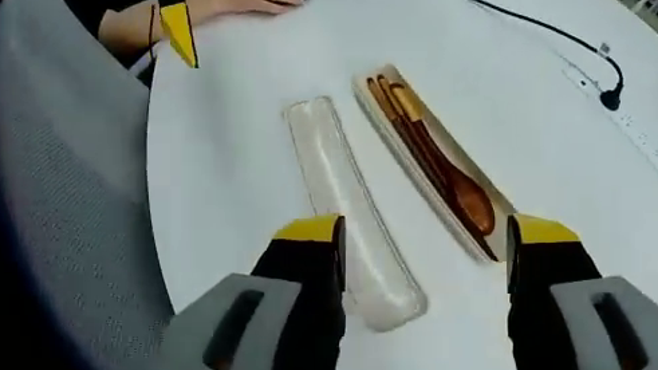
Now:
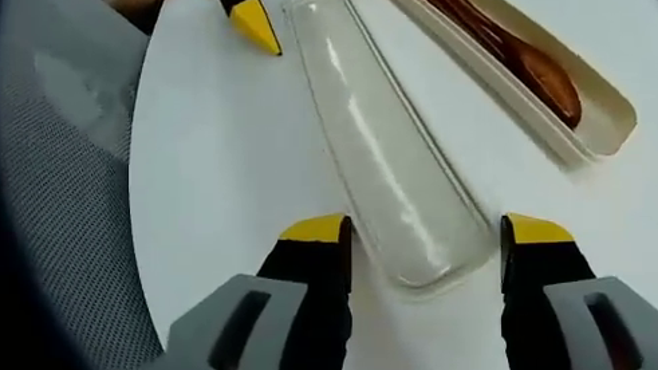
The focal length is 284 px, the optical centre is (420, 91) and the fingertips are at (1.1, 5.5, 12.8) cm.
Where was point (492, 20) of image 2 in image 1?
[441, 150]
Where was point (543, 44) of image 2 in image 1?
[475, 176]
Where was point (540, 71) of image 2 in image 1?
[469, 196]
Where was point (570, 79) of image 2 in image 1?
[490, 202]
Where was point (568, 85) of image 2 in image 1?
[488, 206]
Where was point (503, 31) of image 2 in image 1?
[447, 161]
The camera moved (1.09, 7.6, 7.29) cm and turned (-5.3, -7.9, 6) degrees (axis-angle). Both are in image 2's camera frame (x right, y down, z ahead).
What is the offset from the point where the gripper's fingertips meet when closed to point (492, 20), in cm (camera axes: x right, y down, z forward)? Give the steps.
In image 1: (441, 150)
Lens distortion: small
Without the rotation = (441, 150) rotated by (5.3, 7.9, -6) degrees = (485, 119)
Shift in y = 119 − 20 = 99 px
Pixels from centre = 119 − 91 = 28 px
Depth = (focal length × move down − pixels from centre × move ahead) / shift = (284 × 7.6 − 28 × 7.29) / 99 = (2158.4 − 204.12) / 99 = 1954.28 / 99 = 19.7 cm
Right of the camera ≈ 5.3 cm
Down from the camera ≈ -5.2 cm
Offset = (right, down, depth) − fingertips = (5.3, -5.2, 19.7) − (1.1, 5.5, 12.8) = (4.2, -10.7, 6.9) cm
Would closing now pinch that exact spot? no
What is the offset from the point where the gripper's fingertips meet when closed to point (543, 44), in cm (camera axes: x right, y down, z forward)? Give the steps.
In image 1: (475, 176)
Lens distortion: too large to triangulate
Depth by eye ≈ 16.8 cm
Right of the camera ≈ 7.9 cm
Down from the camera ≈ -3.0 cm
Offset = (right, down, depth) − fingertips = (7.9, -3.0, 16.8) − (1.1, 5.5, 12.8) = (6.8, -8.5, 4.0) cm
Would closing now pinch that exact spot? no
